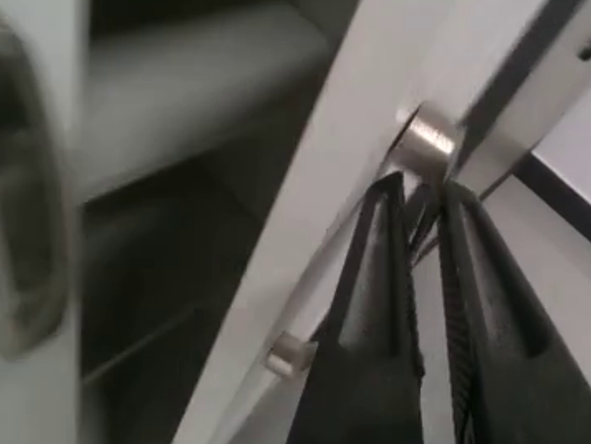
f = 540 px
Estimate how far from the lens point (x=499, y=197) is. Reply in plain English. Point (x=499, y=197) appears at a camera distance of 1.25 m.
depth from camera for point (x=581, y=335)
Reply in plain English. Point (x=581, y=335) has a depth from the camera of 1.09 m.
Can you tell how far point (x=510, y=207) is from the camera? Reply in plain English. Measured from the camera, point (x=510, y=207) is 1.25 m away.
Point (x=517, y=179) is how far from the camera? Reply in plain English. The distance between the lens and point (x=517, y=179) is 1.31 m.
